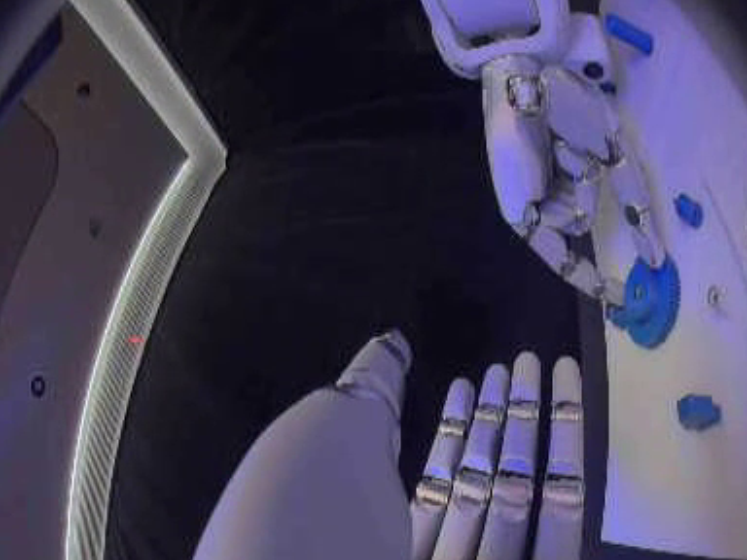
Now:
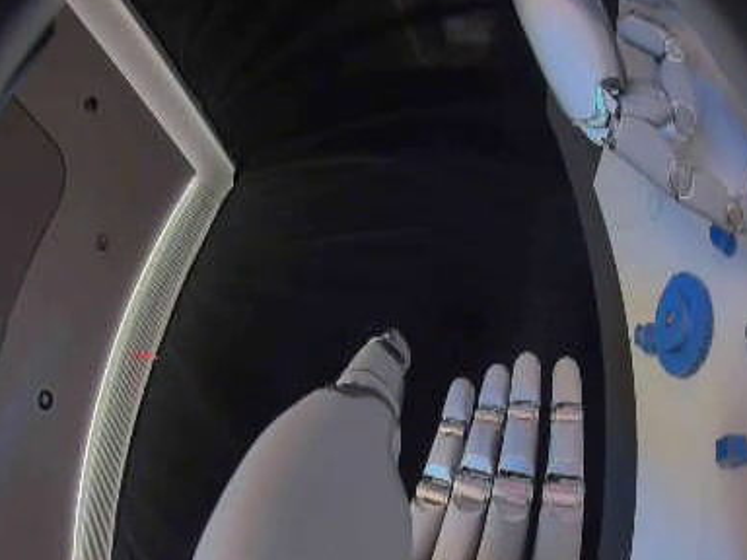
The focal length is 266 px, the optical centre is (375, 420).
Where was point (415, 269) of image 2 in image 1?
[406, 251]
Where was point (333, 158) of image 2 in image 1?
[327, 141]
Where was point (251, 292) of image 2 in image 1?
[244, 274]
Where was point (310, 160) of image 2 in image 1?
[303, 143]
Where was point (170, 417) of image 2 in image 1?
[163, 399]
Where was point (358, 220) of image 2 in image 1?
[351, 203]
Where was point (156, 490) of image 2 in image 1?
[150, 473]
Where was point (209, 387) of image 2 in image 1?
[202, 369]
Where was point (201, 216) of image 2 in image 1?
[193, 199]
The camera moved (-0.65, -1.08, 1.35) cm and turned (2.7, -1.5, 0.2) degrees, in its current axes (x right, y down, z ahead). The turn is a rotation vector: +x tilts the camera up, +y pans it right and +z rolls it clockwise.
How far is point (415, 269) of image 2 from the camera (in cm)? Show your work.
Same point in image 1: (406, 251)
Lens distortion: too large to triangulate
Estimated depth ~ 68.1 cm
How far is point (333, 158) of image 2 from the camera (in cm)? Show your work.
Same point in image 1: (327, 141)
Lens distortion: too large to triangulate
Estimated depth ~ 95.3 cm
